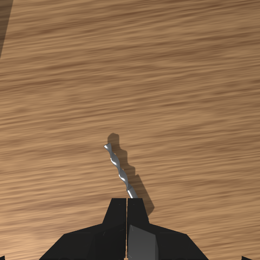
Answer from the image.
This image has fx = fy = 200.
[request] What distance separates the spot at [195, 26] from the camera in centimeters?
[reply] 16.3 cm.
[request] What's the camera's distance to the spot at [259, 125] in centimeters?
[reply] 18.0 cm.
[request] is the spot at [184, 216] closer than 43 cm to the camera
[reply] Yes.
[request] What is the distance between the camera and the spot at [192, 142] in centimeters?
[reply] 18.1 cm.
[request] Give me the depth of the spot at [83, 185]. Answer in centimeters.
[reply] 18.5 cm.
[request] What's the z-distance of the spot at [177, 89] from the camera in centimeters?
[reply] 17.1 cm.
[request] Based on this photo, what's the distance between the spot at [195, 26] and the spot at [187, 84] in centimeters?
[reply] 4.7 cm.
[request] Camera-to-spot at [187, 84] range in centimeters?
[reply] 17.1 cm.
